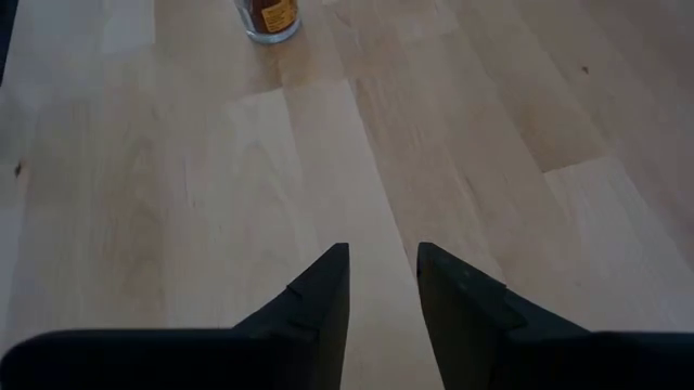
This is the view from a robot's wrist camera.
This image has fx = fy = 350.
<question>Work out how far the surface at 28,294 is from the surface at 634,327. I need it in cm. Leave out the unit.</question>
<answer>31</answer>
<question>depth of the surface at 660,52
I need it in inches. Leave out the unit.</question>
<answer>9</answer>
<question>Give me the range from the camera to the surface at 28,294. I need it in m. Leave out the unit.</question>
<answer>0.19</answer>
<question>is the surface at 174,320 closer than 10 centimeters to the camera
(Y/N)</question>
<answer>N</answer>
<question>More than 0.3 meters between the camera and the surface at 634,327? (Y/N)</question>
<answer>N</answer>
